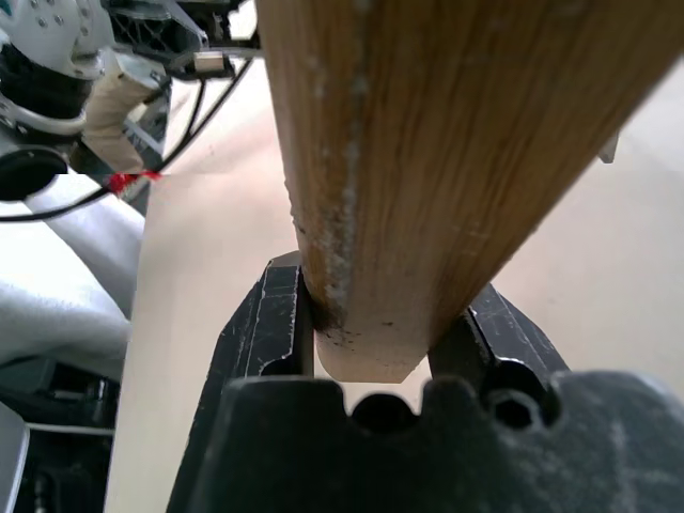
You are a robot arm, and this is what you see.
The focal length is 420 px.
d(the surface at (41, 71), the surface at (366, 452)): 13 inches.
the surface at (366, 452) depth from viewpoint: 2 inches.
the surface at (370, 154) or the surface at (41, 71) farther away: The surface at (41, 71).
